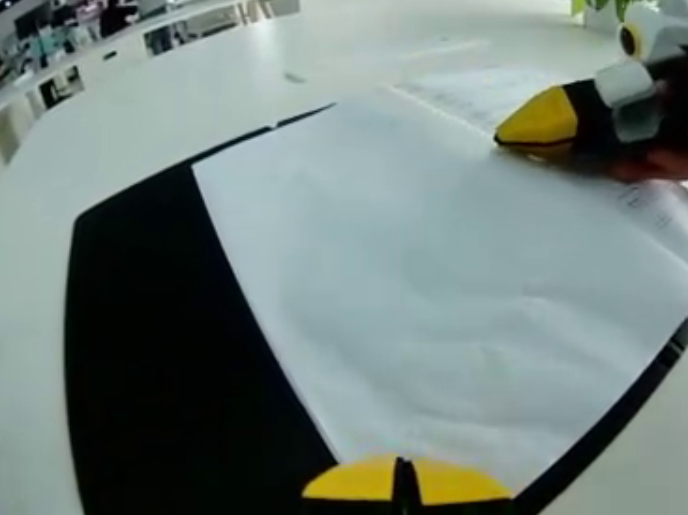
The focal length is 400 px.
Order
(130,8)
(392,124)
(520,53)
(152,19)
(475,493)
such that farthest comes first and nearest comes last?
(130,8), (152,19), (520,53), (392,124), (475,493)

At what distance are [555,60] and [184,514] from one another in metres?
0.582

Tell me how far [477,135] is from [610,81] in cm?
11.0

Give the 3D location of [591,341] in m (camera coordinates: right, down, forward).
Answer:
(0.099, 0.034, 0.134)

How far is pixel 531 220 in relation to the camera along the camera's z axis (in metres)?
0.188

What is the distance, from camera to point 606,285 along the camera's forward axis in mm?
150

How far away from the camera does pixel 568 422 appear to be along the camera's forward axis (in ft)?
0.379

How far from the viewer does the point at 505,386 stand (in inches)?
5.14

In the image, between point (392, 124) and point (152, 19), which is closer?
point (392, 124)

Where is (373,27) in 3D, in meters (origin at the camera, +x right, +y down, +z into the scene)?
(0.039, -0.408, 0.615)

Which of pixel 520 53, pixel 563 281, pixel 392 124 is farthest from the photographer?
pixel 520 53

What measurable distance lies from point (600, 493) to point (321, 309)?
135 mm

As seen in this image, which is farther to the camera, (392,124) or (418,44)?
(418,44)

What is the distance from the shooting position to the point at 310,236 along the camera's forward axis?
0.682ft

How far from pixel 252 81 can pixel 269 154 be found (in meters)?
0.216

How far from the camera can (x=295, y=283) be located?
185 millimetres

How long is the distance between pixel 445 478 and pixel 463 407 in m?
0.044

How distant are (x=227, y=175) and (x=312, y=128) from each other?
0.255ft

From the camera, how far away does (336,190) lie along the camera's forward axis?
234 millimetres

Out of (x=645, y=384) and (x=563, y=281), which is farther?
(x=563, y=281)

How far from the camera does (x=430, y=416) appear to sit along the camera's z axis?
12.9 centimetres

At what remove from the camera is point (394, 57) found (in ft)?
1.467

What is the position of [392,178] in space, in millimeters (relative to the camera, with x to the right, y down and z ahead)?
(29, -47, 233)
